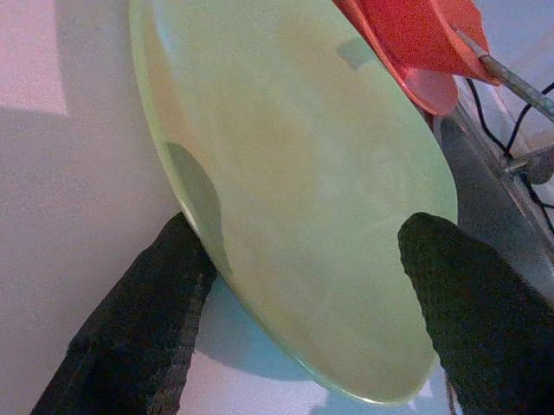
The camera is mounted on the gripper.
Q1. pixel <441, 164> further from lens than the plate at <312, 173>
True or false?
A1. True

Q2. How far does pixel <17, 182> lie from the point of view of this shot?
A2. 8.1 cm

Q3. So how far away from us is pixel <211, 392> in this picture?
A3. 9.0 cm

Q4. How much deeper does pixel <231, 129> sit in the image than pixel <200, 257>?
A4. 4.6 cm

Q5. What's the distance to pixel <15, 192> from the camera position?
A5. 8.0 cm

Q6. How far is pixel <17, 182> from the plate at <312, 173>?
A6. 10.8 cm

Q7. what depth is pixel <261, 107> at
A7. 14.8 cm

